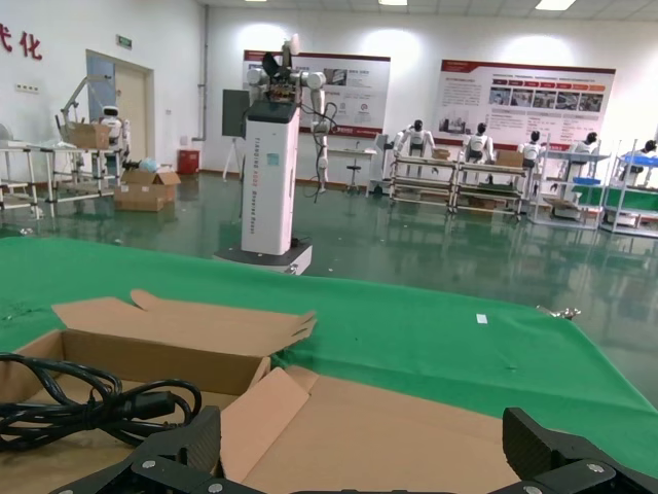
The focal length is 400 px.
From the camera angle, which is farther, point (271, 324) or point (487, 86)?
point (487, 86)

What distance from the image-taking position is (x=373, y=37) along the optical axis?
6.205 meters

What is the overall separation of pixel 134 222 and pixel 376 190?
3.660 meters

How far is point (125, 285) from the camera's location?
723 mm

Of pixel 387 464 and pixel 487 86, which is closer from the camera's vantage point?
pixel 387 464

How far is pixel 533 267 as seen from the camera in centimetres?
372.4

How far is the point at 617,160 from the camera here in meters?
5.234

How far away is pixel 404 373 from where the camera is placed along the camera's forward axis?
0.523 meters

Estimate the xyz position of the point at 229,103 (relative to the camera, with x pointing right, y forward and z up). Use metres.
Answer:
(-1.582, 6.264, 2.276)

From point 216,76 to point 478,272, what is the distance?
5.630 m

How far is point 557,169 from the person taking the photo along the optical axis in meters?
5.748

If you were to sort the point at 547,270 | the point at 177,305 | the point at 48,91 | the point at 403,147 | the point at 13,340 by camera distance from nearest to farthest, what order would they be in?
the point at 13,340, the point at 177,305, the point at 547,270, the point at 48,91, the point at 403,147

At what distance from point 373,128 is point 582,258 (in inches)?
144.08

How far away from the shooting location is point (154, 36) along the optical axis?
19.491 feet

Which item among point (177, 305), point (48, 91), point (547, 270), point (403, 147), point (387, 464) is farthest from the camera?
point (403, 147)

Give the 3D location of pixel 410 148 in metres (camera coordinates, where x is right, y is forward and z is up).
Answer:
(1.199, 6.075, 1.518)

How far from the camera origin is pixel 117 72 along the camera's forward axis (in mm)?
5578

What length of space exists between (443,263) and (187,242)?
233.3 centimetres

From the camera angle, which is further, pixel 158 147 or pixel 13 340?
pixel 158 147

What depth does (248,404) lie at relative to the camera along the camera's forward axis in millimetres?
350

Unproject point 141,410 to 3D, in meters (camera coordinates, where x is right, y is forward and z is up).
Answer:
(-0.170, 0.358, -0.144)

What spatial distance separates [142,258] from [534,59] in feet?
21.881

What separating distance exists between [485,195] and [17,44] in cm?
601.7
